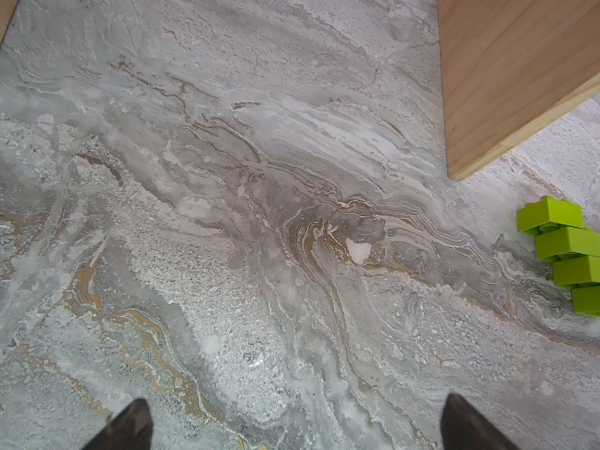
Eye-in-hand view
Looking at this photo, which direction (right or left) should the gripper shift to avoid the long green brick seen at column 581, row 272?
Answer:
left
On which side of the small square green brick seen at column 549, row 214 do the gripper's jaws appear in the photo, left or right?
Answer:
left
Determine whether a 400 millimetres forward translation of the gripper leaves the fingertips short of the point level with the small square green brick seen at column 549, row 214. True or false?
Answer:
False
